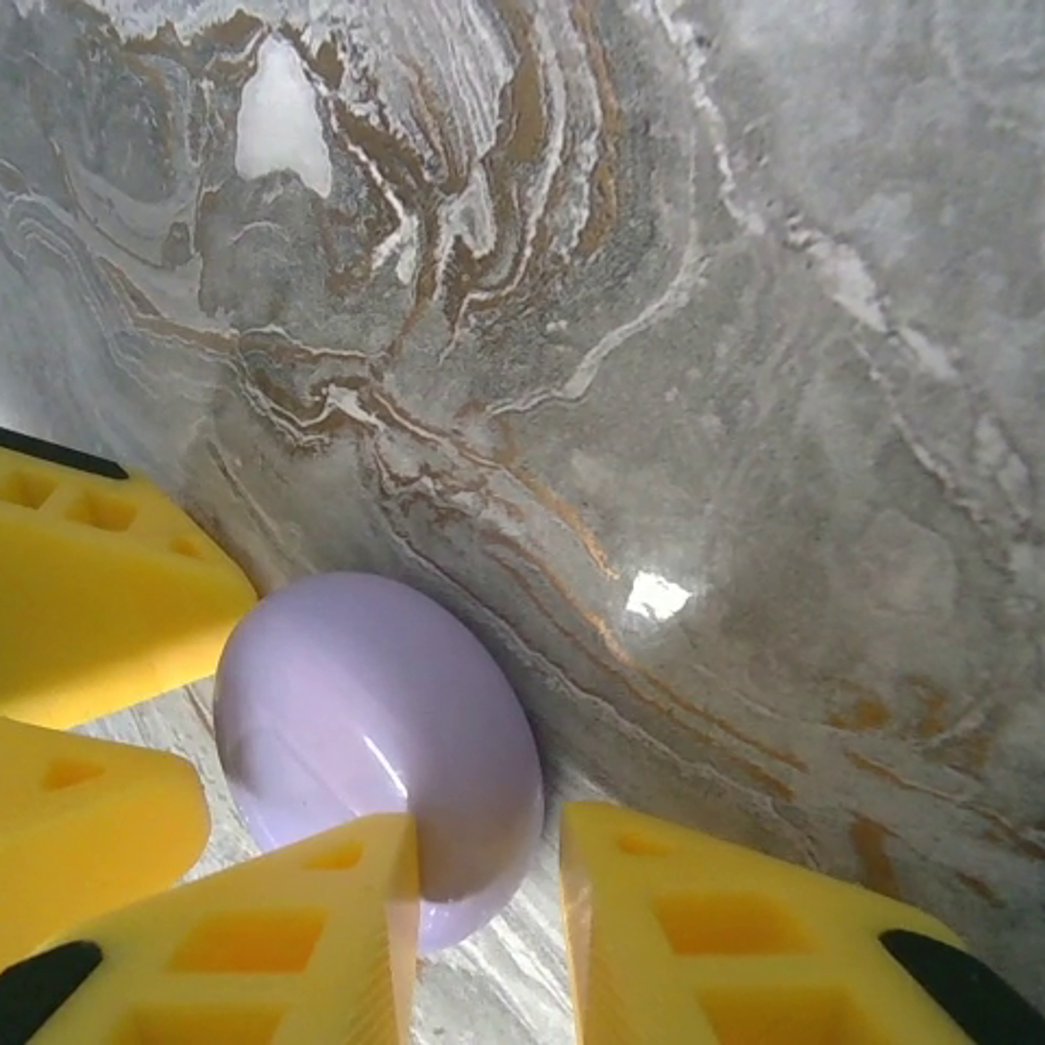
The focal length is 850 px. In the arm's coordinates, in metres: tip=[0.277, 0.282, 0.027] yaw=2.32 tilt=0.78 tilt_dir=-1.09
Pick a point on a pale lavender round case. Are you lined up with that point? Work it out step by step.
Pale lavender round case: pixel (362, 706)
Where the gripper would land if lowered vertically: (489, 845)
Gap right in the picture ~ -0.013 m
Gap up in the picture ~ 0.014 m
Picture right, in the arm's axes = (cos(yaw), sin(yaw)) = (cos(2.32), sin(2.32)) = (-0.681, 0.732)
Picture up, in the arm's axes = (-sin(yaw), cos(yaw)) = (-0.732, -0.681)
Move = gap right * picture right + gap up * picture up = -0.013 * (-0.681, 0.732) + 0.014 * (-0.732, -0.681) = (-0.001, -0.019) m
New position = tip + move = (0.277, 0.282) + (-0.001, -0.019) = (0.276, 0.263) m
Length of the move = sqrt((-0.001)**2 + (-0.019)**2) = 0.019 m
Lined up (within 0.02 m)? 0.019 < 0.02, so yes
